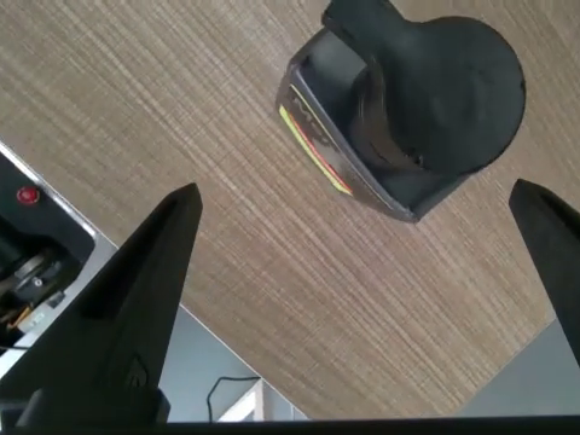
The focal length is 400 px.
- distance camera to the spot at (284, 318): 19 centimeters
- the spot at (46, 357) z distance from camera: 7 centimeters
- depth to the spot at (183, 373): 98 centimeters
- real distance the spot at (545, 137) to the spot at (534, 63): 4 centimeters
